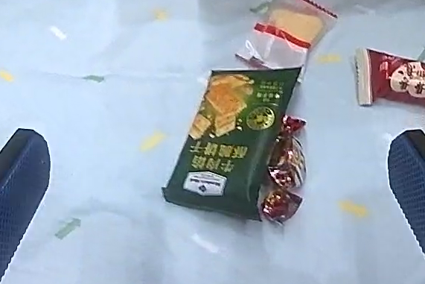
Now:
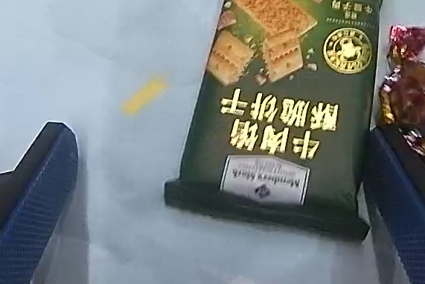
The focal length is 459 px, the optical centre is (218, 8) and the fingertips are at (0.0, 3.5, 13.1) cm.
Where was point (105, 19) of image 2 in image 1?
[132, 101]
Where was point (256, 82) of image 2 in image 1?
[209, 137]
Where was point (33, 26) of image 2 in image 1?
[89, 103]
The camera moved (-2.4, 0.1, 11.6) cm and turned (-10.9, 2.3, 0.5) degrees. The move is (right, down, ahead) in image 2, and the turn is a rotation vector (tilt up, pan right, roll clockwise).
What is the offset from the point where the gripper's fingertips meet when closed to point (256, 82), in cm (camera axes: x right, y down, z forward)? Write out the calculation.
Same point in image 1: (209, 137)
Lens distortion: small
Without the rotation = (209, 137) rotated by (10.9, -2.3, -0.5) degrees = (192, 47)
Shift in x = 192 - 256 = -64 px
Pixels from centre = 192 - 218 = -26 px
Depth = (focal length * move right - pixels from centre * move ahead) / shift = (459 * (-2.4) - (-26) * 11.6) / (-64) = (-1101.6 - (-301.6)) / (-64) = -800 / (-64) = 12.5 cm
Right of the camera = (x - centre x) * depth / focal length = (256 - 218) * 12.5 / 459 = 1.0 cm
Down from the camera = (y - centre y) * depth / focal length = (82 - 8) * 12.5 / 459 = 2.0 cm
From the fingertips = (right, down, depth) - fingertips = (1.0, 2.0, 12.5) - (0.0, 3.5, 13.1) = (1.0, -1.5, -0.6) cm
Would closing now pinch that exact spot? maybe
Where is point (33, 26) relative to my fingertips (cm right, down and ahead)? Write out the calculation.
Same point in image 1: (89, 103)
Lens distortion: large, but it mostly cancels out here
Without the rotation = (89, 103) rotated by (10.9, -2.3, -0.5) degrees = (72, 16)
Shift in x = 72 - 33 = 39 px
Pixels from centre = 72 - 218 = -146 px
Depth = (focal length * move right - pixels from centre * move ahead) / shift = (459 * (-2.4) - (-146) * 11.6) / 39 = (-1101.6 - (-1693.6)) / 39 = 592 / 39 = 15.2 cm
Right of the camera ~ -6.5 cm
Down from the camera ~ 0.6 cm
From the fingertips = (right, down, depth) - fingertips = (-6.5, 0.6, 15.2) - (0.0, 3.5, 13.1) = (-6.5, -2.9, 2.1) cm
Would closing now pinch that exact spot? no
